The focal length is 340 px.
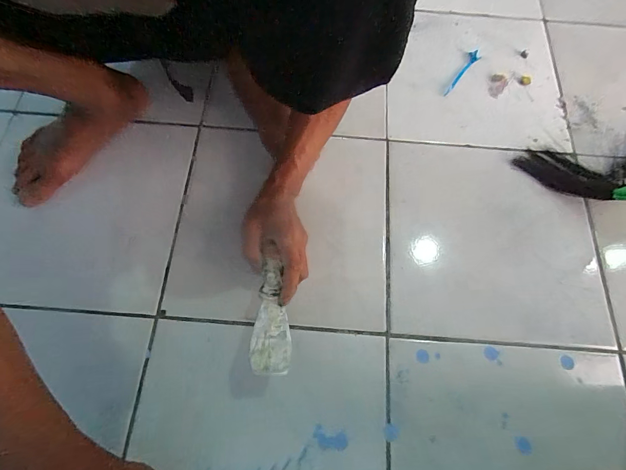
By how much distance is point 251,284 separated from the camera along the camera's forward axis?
46.6 centimetres

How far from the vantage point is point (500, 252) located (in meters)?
0.482

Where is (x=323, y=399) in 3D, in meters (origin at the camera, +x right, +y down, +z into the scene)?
(0.012, 0.204, 0.418)

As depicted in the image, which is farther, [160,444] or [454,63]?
[454,63]

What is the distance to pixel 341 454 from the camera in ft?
1.290

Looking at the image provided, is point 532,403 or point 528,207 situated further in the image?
point 528,207

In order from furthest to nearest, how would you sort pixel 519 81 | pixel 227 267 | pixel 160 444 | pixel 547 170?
1. pixel 519 81
2. pixel 547 170
3. pixel 227 267
4. pixel 160 444

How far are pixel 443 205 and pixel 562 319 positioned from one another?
215 mm

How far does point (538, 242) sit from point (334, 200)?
30.2cm

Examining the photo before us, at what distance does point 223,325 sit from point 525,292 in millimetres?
412

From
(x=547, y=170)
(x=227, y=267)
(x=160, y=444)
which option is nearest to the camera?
(x=160, y=444)

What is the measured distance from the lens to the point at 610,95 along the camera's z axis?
2.015 ft

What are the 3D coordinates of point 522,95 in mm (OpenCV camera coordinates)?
(366, -243, 591)

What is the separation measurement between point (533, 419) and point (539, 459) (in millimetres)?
40

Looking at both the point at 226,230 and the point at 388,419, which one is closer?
the point at 388,419

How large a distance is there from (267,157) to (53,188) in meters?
0.301

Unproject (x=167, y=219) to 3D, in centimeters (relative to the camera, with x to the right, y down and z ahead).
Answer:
(-21.2, -2.2, 49.2)

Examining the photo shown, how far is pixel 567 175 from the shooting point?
0.529 metres

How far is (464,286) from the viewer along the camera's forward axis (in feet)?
1.519

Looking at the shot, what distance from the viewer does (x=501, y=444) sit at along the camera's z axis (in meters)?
0.402

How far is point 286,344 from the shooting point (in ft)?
1.236

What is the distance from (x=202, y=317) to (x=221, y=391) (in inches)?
3.76

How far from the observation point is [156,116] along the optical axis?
552mm
